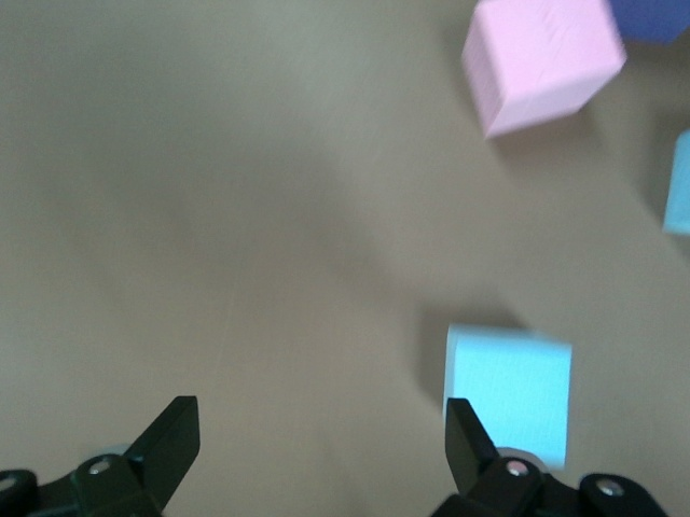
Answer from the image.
1. Gripper pointing at the light blue block at pixel (511,374) with under 50 millimeters of offset from its axis? Return a boolean.
False
2. My fingers vs the matte pink foam cube: how far apart, left to right in mm? Leave out the unit. Positive means right.
+114
3. Tool tip moves 150 millimeters along its heading. Still short of the light blue block at pixel (511,374) afterwards? Return a boolean.
False
